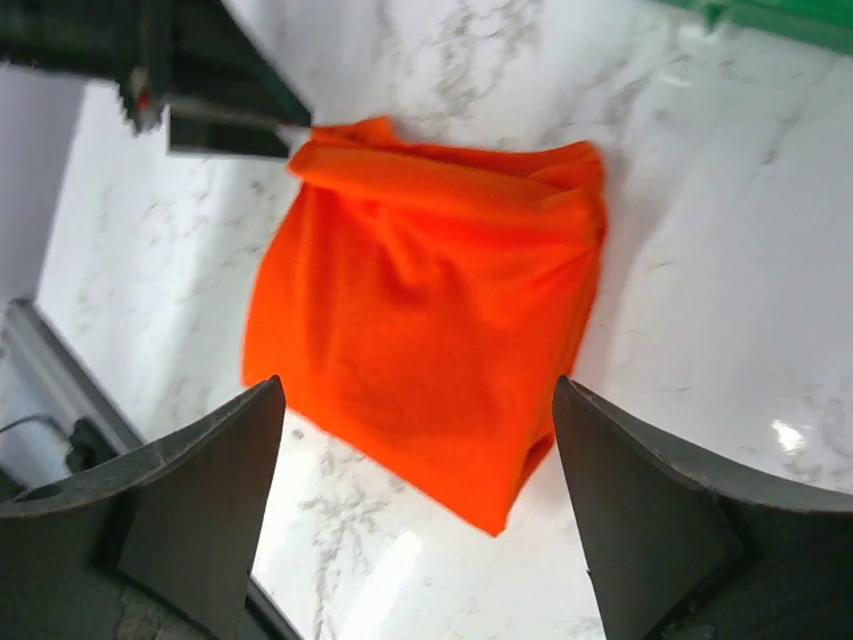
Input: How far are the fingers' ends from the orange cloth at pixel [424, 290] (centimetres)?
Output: about 15.3 cm
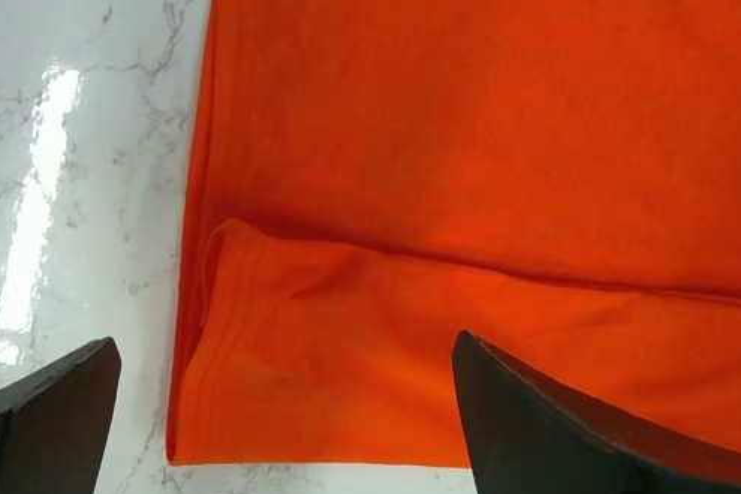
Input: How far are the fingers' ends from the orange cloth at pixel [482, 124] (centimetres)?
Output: about 18.1 cm
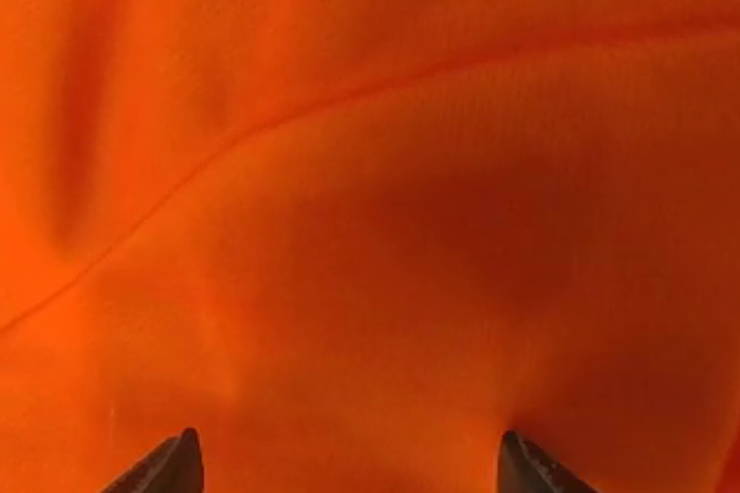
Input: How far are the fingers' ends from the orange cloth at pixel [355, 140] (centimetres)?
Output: about 5.3 cm
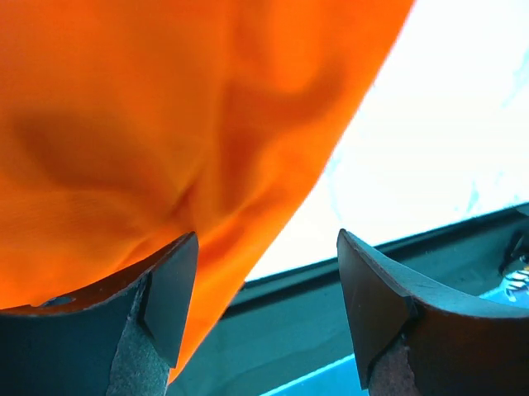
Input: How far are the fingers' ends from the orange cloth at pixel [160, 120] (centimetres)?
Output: about 7.0 cm
